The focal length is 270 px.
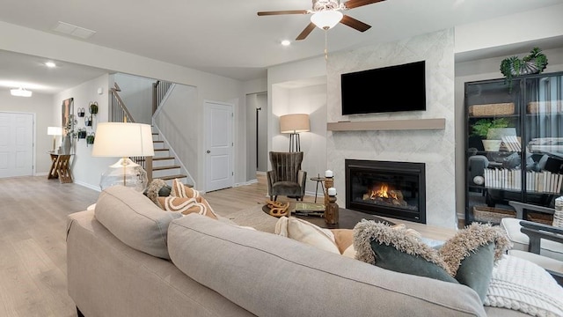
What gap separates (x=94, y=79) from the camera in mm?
5508

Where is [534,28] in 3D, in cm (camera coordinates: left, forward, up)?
(-277, 292, 142)

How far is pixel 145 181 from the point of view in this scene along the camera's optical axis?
2.41 m

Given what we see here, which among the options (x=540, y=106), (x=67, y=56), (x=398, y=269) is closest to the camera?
(x=398, y=269)

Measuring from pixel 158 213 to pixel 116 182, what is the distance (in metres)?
1.34

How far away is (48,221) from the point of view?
3604mm

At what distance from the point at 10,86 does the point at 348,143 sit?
8385mm

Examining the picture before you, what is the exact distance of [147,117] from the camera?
24.2 feet

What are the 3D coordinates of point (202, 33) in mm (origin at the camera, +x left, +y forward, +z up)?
(1035, 3500, 1649)

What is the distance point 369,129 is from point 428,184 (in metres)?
1.08

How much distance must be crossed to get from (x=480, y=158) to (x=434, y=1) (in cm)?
191

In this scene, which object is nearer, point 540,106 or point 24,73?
point 540,106

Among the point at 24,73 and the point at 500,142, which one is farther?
the point at 24,73

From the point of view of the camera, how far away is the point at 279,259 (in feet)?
2.43

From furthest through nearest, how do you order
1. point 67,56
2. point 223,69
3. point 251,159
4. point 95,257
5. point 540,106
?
point 251,159 > point 223,69 > point 67,56 > point 540,106 > point 95,257

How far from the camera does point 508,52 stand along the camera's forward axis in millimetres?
3271

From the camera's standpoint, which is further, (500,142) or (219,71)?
(219,71)

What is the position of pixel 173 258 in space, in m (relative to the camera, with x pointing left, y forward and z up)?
(0.38, 0.95, -0.36)

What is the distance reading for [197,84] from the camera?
17.7 ft

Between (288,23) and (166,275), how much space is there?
3.08 m

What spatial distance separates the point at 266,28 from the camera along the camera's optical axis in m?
3.36

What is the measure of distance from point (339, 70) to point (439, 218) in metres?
2.59

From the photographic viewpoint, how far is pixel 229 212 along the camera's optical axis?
408 centimetres
